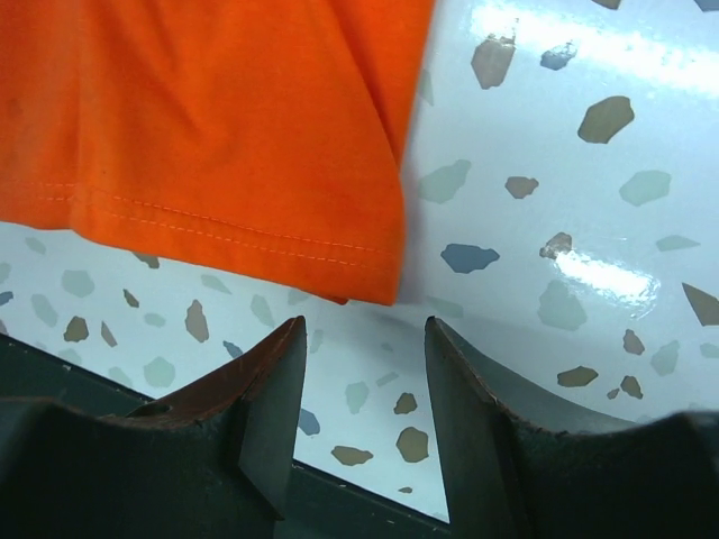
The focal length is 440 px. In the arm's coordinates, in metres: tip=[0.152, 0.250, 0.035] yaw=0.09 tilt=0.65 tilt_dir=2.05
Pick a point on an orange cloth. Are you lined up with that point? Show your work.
Orange cloth: pixel (218, 134)
Where the gripper would land if lowered straight down: (383, 303)
Gap right in the image ≈ -0.057 m
Gap up in the image ≈ 0.064 m
Image right, in the arm's axes = (cos(yaw), sin(yaw)) = (cos(0.09), sin(0.09)) = (0.996, 0.090)
Image up, in the arm's axes = (-sin(yaw), cos(yaw)) = (-0.090, 0.996)
Move = gap right · image right + gap up · image up = -0.057 · (0.996, 0.090) + 0.064 · (-0.090, 0.996) = (-0.063, 0.059) m
New position = tip + move = (0.152, 0.250) + (-0.063, 0.059) = (0.089, 0.309) m
Distance to move = √((-0.063)² + 0.059²) = 0.086 m
Lined up (within 0.02 m)? 0.086 ≥ 0.02, so no
